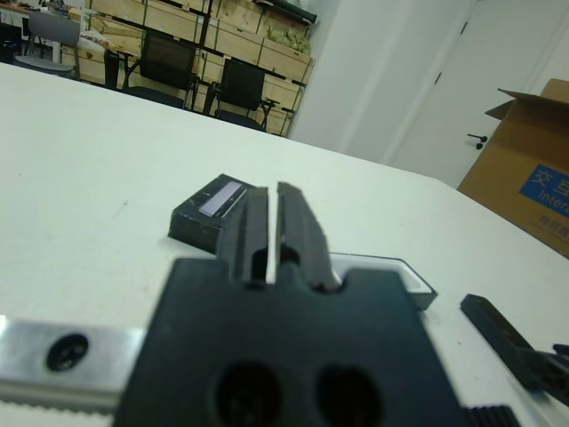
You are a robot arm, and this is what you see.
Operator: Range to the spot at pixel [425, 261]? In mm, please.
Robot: 254 mm.
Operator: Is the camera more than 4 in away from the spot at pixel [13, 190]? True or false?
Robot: True.
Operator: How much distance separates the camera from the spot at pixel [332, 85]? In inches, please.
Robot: 66.6 in.
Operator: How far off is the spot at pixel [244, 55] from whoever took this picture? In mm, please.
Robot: 1428 mm.
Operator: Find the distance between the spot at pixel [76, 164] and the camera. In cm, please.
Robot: 21.3 cm.
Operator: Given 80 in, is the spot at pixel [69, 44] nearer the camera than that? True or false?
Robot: True.
